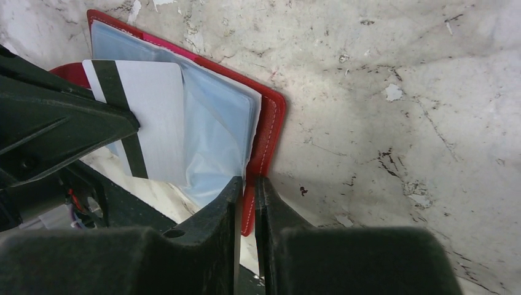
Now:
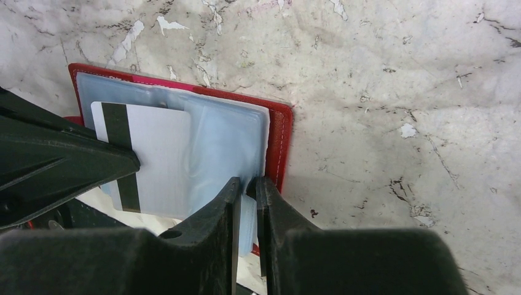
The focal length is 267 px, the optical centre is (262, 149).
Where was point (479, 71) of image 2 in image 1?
[472, 11]
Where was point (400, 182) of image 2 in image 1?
[389, 155]
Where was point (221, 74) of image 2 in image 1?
[207, 45]
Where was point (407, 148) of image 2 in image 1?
[393, 113]
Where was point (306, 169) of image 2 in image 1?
[292, 142]
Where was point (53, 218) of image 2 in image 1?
[91, 195]
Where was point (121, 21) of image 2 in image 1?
[123, 2]
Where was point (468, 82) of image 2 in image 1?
[459, 27]
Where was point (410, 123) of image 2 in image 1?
[395, 83]
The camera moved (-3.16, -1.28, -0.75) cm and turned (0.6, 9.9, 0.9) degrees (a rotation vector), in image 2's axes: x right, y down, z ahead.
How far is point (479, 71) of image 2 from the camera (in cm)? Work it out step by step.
Match in image 1: (472, 11)
Lens distortion: small
With the camera's turn undone = (472, 11) rotated by (-0.6, -9.9, -0.9) degrees = (403, 26)
Shift in x = 403 - 479 = -76 px
Pixels from centre = 403 - 262 = 141 px
Depth = (focal length * move right - pixels from centre * move ahead) / shift = (267 * (-3.16) - 141 * (-0.75)) / (-76) = (-843.72 - (-105.75)) / (-76) = -737.97 / (-76) = 9.7 cm
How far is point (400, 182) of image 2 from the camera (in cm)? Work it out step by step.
Match in image 1: (389, 155)
Lens distortion: small
With the camera's turn undone = (389, 155) rotated by (-0.6, -9.9, -0.9) degrees = (336, 156)
Shift in x = 336 - 400 = -64 px
Pixels from centre = 336 - 262 = 74 px
Depth = (focal length * move right - pixels from centre * move ahead) / shift = (267 * (-3.16) - 74 * (-0.75)) / (-64) = (-843.72 - (-55.5)) / (-64) = -788.22 / (-64) = 12.3 cm
